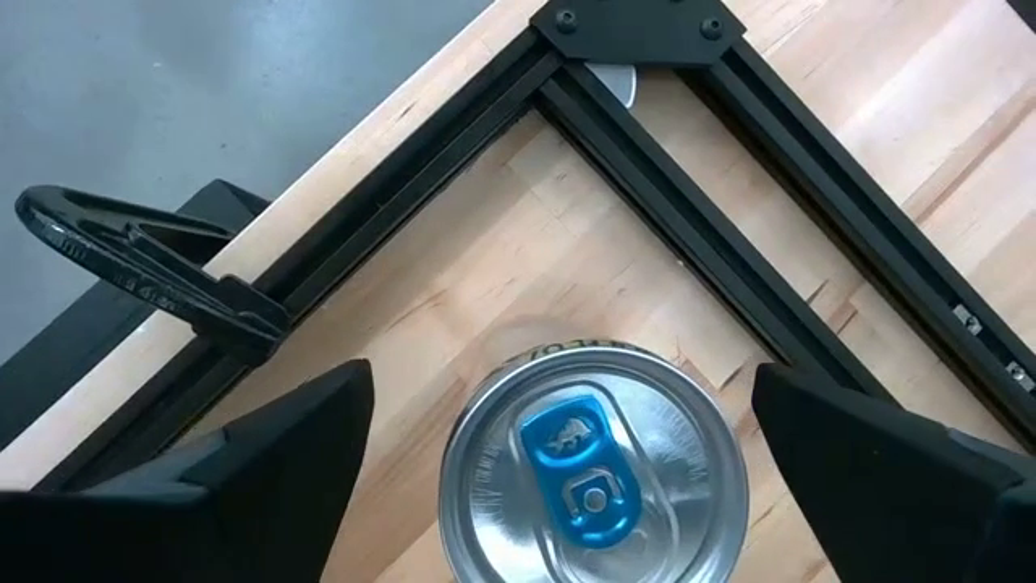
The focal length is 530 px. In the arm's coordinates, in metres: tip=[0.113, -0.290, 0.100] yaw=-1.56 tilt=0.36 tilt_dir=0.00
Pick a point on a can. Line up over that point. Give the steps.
Can: pixel (591, 470)
Spot straight below the gripper: (578, 380)
Gap right in the image ~ 0.000 m
Gap up in the image ~ -0.012 m
Image right, in the arm's axes = (cos(yaw), sin(yaw)) = (cos(-1.56), sin(-1.56)) = (0.011, -1.000)
Image up, in the arm's axes = (-sin(yaw), cos(yaw)) = (1.000, 0.011)
Move = gap right * image right + gap up * image up = 0.000 * (0.011, -1.000) + (-0.012) * (1.000, 0.011) = (-0.012, 0.000) m
Target = tip + move = (0.113, -0.290) + (-0.012, 0.000) = (0.101, -0.290) m
Distance to move = sqrt((-0.012)**2 + 0.000**2) = 0.012 m
Already lined up (within 0.02 m)? 0.012 < 0.02, so yes
